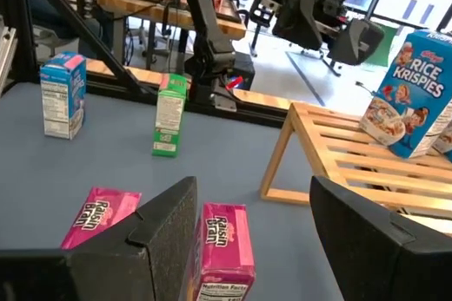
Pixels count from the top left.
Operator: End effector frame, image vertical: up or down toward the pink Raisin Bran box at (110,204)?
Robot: down
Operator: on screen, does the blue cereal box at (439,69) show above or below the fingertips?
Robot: above
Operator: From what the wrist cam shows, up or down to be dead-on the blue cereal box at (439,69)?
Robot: up
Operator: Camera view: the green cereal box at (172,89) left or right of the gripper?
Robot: left
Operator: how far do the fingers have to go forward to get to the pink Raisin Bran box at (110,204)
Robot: 0.10 m
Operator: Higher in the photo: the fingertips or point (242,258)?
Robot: the fingertips
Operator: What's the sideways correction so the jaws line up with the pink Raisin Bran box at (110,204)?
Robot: left by 0.11 m
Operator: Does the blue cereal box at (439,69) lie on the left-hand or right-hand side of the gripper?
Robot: right
